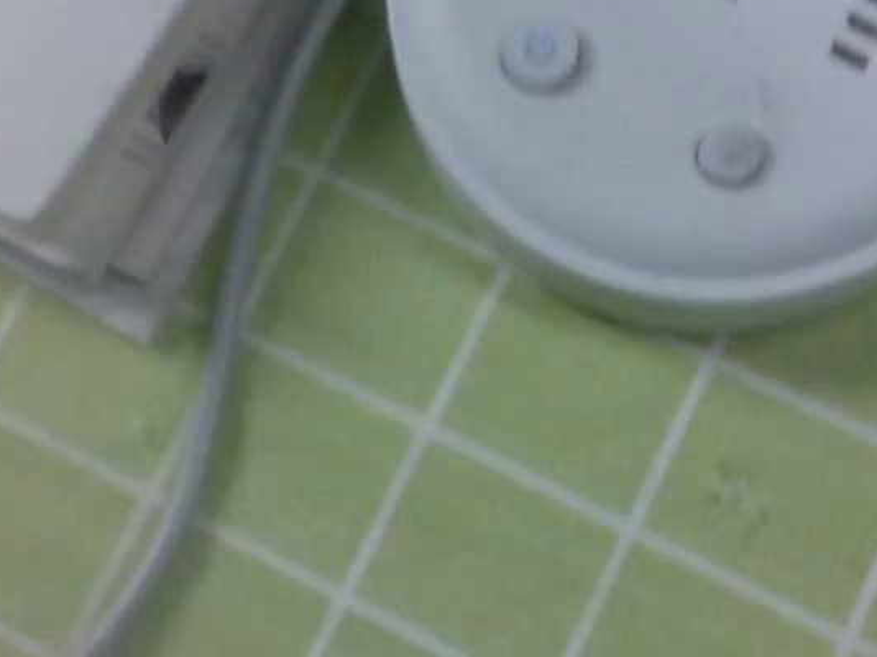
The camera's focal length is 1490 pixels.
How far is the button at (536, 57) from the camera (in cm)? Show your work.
Physical size: about 1.6 cm
Edge pixels: (500, 57), (582, 57)
Size in the image = 582 - 500 = 82 px
Depth = focal length * physical size / size in the image = 1490 * 1.6 / 82 = 29.1 cm
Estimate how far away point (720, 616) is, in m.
0.31
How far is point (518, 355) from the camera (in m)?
0.32
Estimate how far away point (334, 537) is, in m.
0.32
